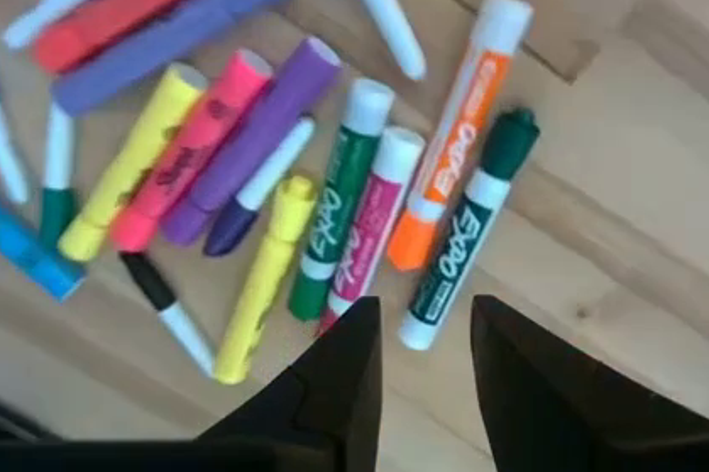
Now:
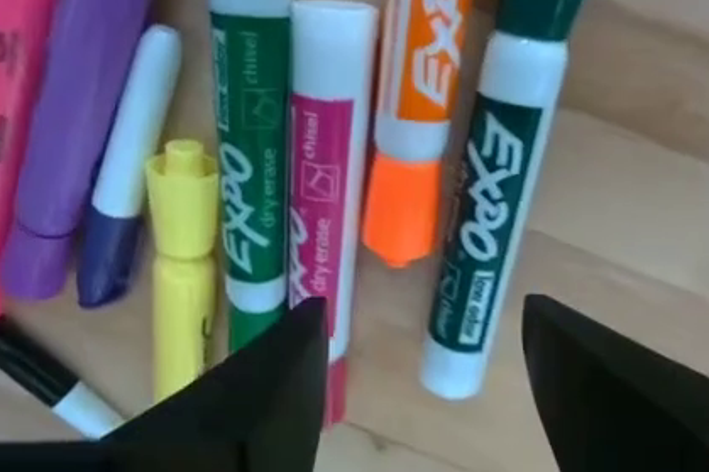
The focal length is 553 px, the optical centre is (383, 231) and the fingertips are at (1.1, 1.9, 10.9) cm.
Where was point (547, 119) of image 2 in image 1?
[494, 215]
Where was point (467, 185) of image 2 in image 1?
[449, 237]
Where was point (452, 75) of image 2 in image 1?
[453, 184]
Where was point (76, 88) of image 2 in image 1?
[253, 139]
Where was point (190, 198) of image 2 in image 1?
[298, 210]
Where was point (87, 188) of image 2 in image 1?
[236, 190]
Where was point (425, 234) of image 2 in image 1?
[420, 256]
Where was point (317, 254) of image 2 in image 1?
[361, 255]
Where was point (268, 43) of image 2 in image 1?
[366, 146]
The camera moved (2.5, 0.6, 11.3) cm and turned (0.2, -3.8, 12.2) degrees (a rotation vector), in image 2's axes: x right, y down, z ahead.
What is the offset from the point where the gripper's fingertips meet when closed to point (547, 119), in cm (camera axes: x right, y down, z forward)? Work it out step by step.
Same point in image 1: (494, 215)
Lens distortion: small
Corrected for the turn = (494, 215) rotated by (-0.2, 3.8, -12.2) degrees = (527, 189)
Disparity in y = 189 - 119 = 70 px
Pixels from centre = 189 - 231 = -42 px
Depth = (focal length * move down - pixels from centre * move ahead) / disparity = (553 * 0.6 - (-42) * 11.3) / 70 = (331.8 - (-474.6)) / 70 = 806.4 / 70 = 11.5 cm
Right of the camera = (x - centre x) * depth / focal length = (547 - 383) * 11.5 / 553 = 3.4 cm
Down from the camera = (y - centre y) * depth / focal length = (119 - 231) * 11.5 / 553 = -2.3 cm
Offset = (right, down, depth) - fingertips = (3.4, -2.3, 11.5) - (1.1, 1.9, 10.9) = (2.3, -4.2, 0.6) cm
Between the fingers? no
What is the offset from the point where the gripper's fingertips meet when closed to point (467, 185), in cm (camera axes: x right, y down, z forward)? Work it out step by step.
Same point in image 1: (449, 237)
Lens distortion: small
Corrected for the turn = (449, 237) rotated by (-0.2, 3.8, -12.2) degrees = (486, 221)
Disparity in y = 221 - 185 = 36 px
Pixels from centre = 221 - 231 = -10 px
Depth = (focal length * move down - pixels from centre * move ahead) / disparity = (553 * 0.6 - (-10) * 11.3) / 36 = (331.8 - (-113)) / 36 = 444.8 / 36 = 12.4 cm
Right of the camera = (x - centre x) * depth / focal length = (467 - 383) * 12.4 / 553 = 1.9 cm
Down from the camera = (y - centre y) * depth / focal length = (185 - 231) * 12.4 / 553 = -1.0 cm
Offset = (right, down, depth) - fingertips = (1.9, -1.0, 12.4) - (1.1, 1.9, 10.9) = (0.8, -2.9, 1.5) cm
Between the fingers? no
